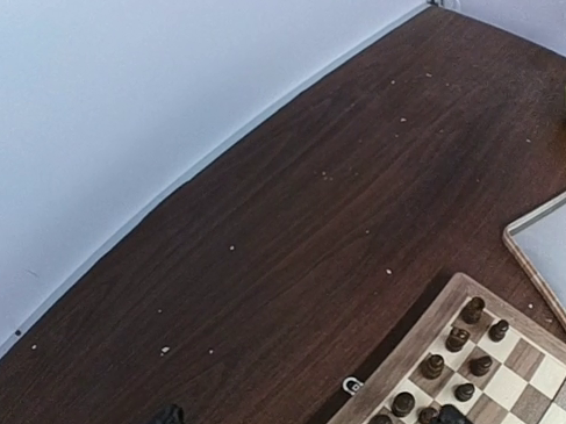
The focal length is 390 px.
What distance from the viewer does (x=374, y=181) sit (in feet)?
1.492

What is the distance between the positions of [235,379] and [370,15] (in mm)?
617

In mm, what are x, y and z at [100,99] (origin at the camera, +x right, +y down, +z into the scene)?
(-214, -132, 414)

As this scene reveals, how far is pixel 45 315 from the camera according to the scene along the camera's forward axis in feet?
1.507

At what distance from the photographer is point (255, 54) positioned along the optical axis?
526 mm

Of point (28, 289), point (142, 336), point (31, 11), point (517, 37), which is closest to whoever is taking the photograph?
point (31, 11)

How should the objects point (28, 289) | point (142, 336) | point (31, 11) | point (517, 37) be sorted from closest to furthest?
point (31, 11) → point (142, 336) → point (28, 289) → point (517, 37)

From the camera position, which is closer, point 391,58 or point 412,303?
point 412,303

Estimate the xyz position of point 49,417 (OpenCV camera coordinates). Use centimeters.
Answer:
(-28.7, 24.4, 37.2)

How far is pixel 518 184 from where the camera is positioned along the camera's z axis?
40.4 centimetres

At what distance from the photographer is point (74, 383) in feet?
1.288

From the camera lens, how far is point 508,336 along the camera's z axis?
0.961ft

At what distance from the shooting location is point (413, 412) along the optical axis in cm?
28.1

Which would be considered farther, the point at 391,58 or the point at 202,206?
the point at 391,58

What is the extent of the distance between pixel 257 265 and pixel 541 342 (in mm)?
300

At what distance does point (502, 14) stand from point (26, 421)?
103.1 centimetres

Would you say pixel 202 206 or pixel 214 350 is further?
pixel 202 206

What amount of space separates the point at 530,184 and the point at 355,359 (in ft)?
0.953

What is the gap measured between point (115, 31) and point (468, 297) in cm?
45.8

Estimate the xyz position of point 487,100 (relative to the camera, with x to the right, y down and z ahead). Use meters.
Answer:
(0.288, -0.161, 0.490)

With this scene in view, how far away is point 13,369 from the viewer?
0.422 meters

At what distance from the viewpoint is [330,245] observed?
42.0 centimetres

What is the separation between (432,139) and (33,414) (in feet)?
2.034
